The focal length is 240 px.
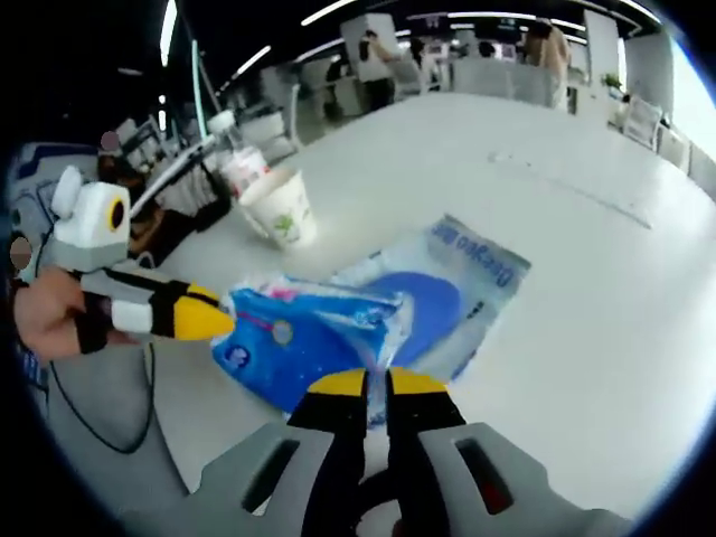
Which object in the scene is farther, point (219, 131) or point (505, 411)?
point (219, 131)

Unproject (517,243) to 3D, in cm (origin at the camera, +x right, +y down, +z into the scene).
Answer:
(14.5, -1.9, 20.0)

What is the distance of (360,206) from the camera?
296 millimetres

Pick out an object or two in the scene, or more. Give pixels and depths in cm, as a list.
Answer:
- packet [313, 329]: 14.3 cm
- sachet [470, 274]: 17.9 cm

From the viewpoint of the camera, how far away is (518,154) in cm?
30.9

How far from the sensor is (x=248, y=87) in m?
2.972

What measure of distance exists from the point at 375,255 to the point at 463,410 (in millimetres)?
146

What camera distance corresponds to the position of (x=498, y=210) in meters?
0.235

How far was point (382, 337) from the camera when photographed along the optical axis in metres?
0.132

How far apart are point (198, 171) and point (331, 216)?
159.6cm

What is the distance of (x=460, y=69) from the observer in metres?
0.695

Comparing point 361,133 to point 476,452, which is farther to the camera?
point 361,133

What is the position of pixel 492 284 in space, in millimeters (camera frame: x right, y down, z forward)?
(94, 17, 164)

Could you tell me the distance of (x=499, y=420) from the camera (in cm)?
11.1

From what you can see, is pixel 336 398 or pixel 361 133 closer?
pixel 336 398

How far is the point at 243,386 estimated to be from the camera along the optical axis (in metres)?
0.166

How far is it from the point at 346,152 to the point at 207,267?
339 millimetres

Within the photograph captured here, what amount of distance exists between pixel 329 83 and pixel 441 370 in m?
4.546
